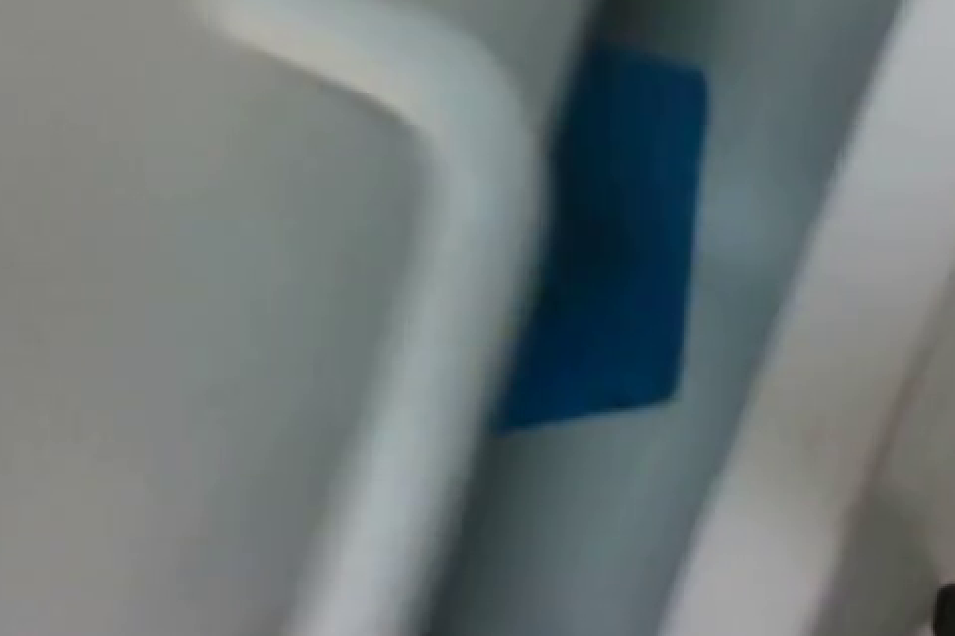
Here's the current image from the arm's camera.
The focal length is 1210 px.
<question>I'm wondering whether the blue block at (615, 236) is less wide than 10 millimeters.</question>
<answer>no</answer>
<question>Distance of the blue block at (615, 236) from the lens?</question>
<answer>183 millimeters, roughly.</answer>
